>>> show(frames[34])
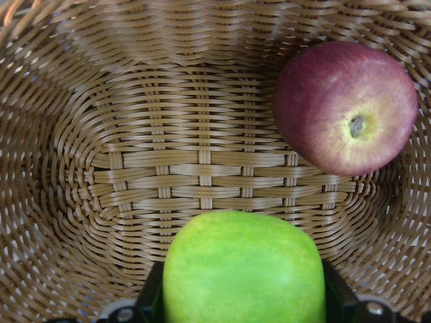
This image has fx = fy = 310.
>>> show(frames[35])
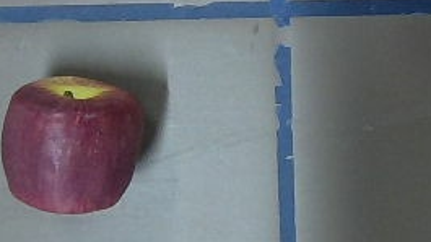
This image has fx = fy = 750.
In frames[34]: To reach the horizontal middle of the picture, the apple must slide left.
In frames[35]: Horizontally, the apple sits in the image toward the left.
